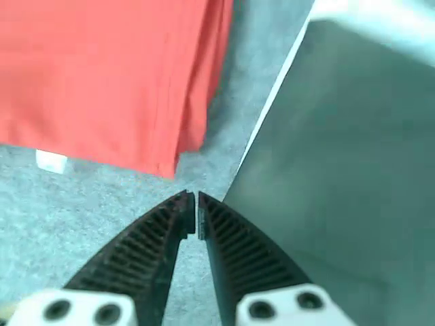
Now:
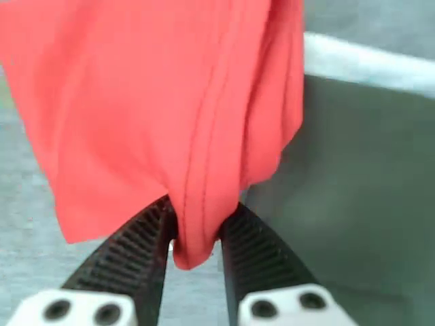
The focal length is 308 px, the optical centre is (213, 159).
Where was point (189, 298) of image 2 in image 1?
hidden
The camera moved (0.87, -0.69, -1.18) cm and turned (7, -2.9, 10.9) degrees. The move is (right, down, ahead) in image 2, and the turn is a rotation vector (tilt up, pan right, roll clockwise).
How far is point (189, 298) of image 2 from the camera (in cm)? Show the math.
Match in image 1: hidden, so can't triangulate
Depth by eye ≈ 24.9 cm
